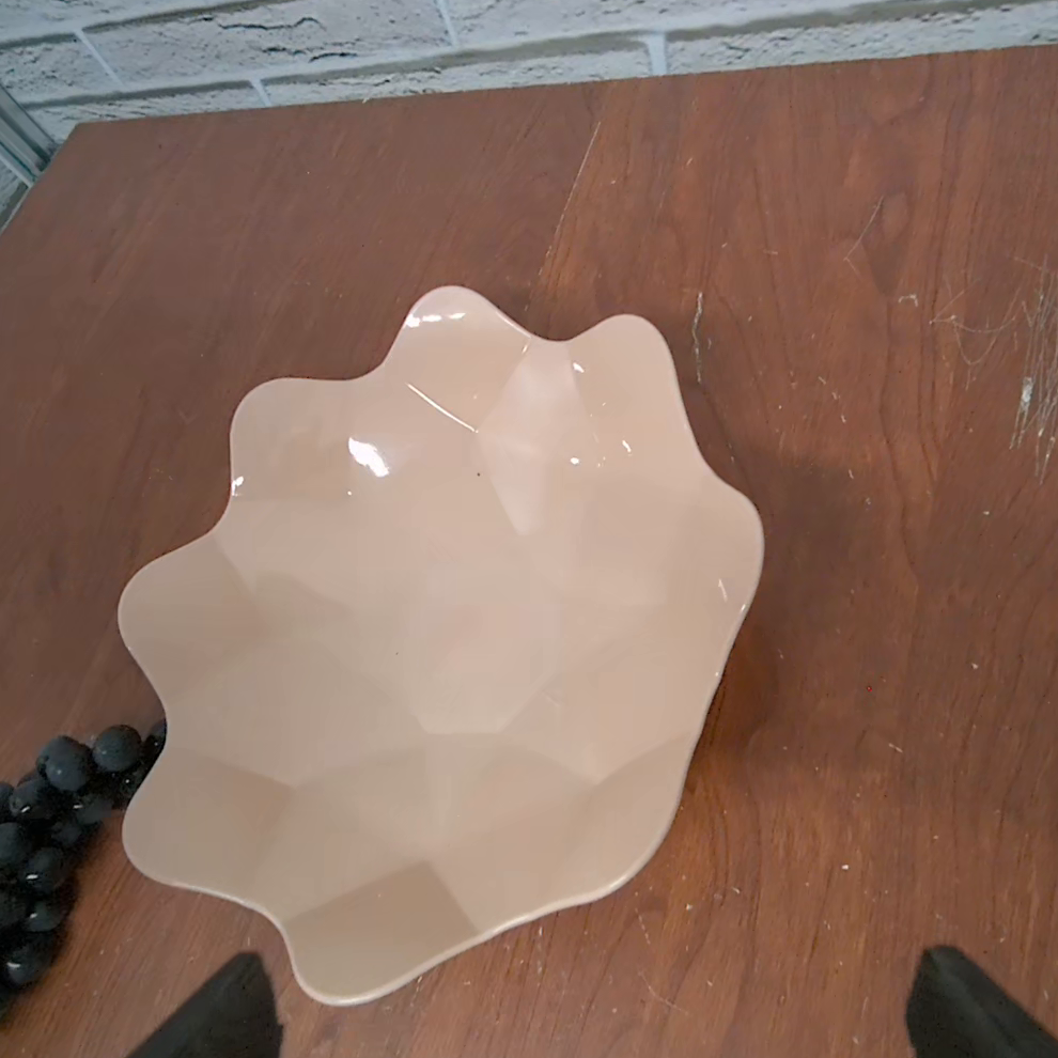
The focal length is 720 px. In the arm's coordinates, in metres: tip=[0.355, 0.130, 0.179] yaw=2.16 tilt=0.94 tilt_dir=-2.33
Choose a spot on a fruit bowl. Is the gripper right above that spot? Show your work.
Fruit bowl: pixel (452, 641)
Going straight down, the gripper lands at: (735, 956)
Offset right in the picture ≈ -0.113 m
Offset up in the picture ≈ 0.117 m
Picture right, in the arm's axes = (cos(yaw), sin(yaw)) = (cos(2.16), sin(2.16)) = (-0.556, 0.831)
Picture up, in the arm's axes = (-sin(yaw), cos(yaw)) = (-0.831, -0.556)
Move = offset right × picture right + offset up × picture up = -0.113 × (-0.556, 0.831) + 0.117 × (-0.831, -0.556) = (-0.034, -0.159) m
Goal = tip + move = (0.355, 0.130) + (-0.034, -0.159) = (0.321, -0.029) m
Distance to move = √((-0.034)² + (-0.159)²) = 0.163 m
Lined up (within 0.02 m)? 0.163 ≥ 0.02, so no
